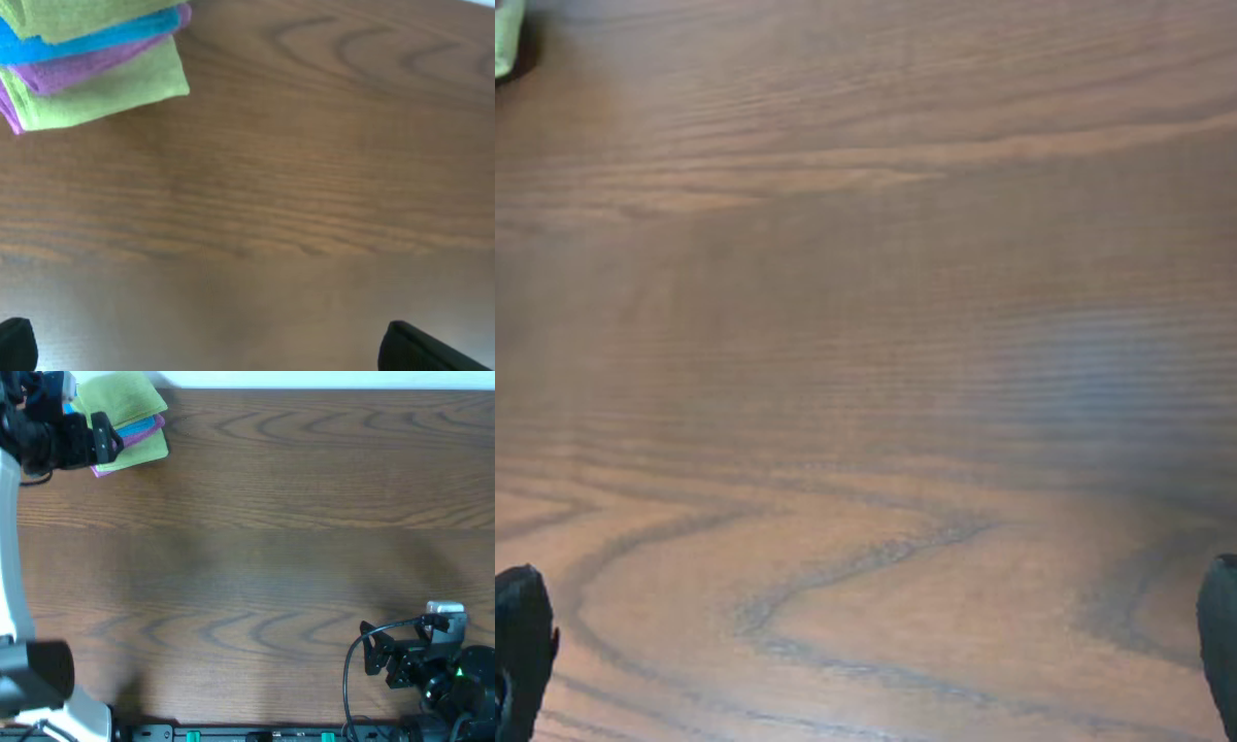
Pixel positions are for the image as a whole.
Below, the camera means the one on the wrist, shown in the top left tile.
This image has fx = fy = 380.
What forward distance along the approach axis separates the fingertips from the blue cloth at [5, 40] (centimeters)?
20.4 centimeters ahead.
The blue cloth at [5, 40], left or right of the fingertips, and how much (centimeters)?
Estimate: 13.4 centimeters to the left.
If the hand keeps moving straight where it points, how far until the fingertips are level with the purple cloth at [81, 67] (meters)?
Roughly 0.236 meters ahead of the tips.
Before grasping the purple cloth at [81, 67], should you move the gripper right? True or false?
False.
